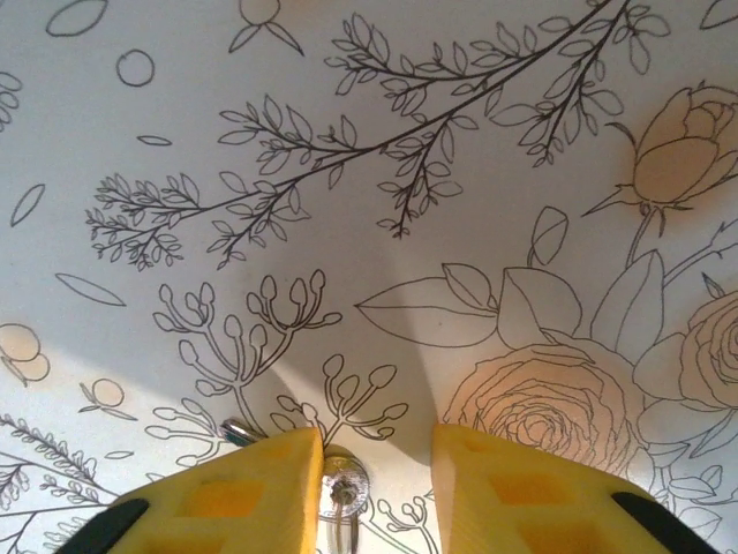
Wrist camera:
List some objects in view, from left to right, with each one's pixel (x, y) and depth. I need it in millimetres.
- round silver metal object: [233, 431]; 94 mm
- round silver metal object: [345, 481]; 96 mm

